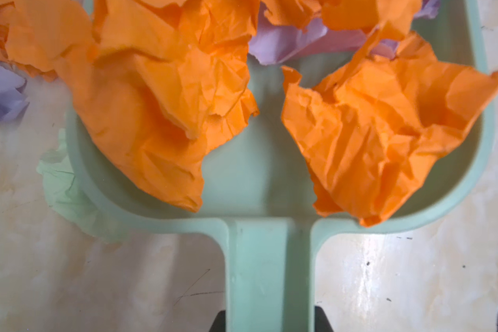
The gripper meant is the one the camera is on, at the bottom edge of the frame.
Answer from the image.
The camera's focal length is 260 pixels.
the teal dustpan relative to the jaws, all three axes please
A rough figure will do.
left 0.01 m, then up 0.03 m, then forward 0.04 m
